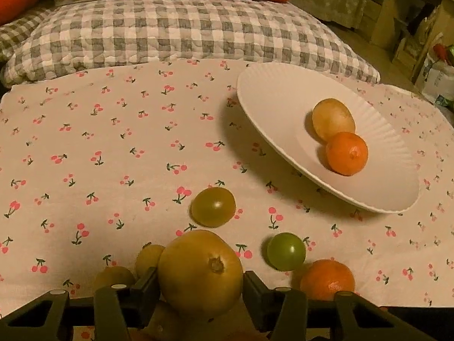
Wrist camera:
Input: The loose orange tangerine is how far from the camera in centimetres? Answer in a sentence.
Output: The distance from the camera to the loose orange tangerine is 15.9cm.
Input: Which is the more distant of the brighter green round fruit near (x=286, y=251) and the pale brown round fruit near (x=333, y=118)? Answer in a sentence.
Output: In this photo, of the brighter green round fruit near (x=286, y=251) and the pale brown round fruit near (x=333, y=118), the more distant one is the pale brown round fruit.
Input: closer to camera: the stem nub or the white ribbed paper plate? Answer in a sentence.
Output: Weighing the stem nub against the white ribbed paper plate for camera distance, the nearer is the stem nub.
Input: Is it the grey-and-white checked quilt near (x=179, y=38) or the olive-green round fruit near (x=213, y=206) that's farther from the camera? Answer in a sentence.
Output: Of the grey-and-white checked quilt and the olive-green round fruit near (x=213, y=206), the more remote from the camera is the grey-and-white checked quilt.
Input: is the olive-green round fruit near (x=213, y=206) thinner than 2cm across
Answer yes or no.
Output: no
